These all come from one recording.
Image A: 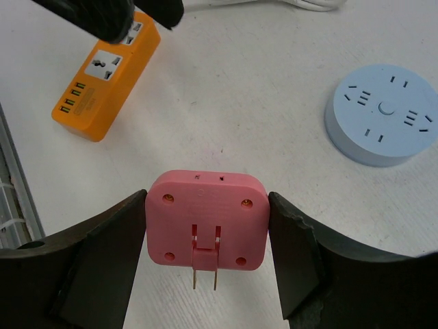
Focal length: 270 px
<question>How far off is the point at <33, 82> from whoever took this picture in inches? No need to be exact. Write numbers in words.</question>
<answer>Thirteen inches</answer>
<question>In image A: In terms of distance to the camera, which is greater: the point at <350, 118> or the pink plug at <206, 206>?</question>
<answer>The point at <350, 118></answer>
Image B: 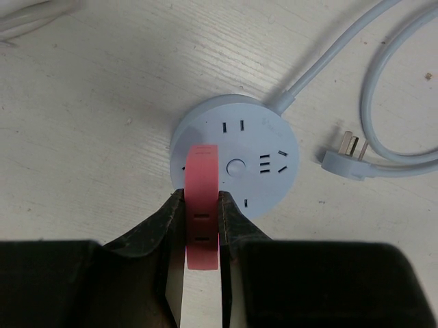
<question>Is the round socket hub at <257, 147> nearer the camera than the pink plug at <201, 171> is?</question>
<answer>No</answer>
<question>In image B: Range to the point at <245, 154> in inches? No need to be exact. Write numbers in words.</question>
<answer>Eight inches</answer>
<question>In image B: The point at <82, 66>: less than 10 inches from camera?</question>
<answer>Yes</answer>
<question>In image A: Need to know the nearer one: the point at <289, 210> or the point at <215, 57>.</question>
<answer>The point at <289, 210></answer>
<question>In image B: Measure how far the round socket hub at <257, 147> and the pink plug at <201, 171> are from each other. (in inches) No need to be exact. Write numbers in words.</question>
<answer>Three inches</answer>
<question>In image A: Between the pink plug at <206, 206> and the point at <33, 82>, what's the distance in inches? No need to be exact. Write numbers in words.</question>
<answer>Thirteen inches</answer>
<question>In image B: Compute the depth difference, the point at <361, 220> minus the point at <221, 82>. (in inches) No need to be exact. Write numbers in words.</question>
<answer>Three inches</answer>
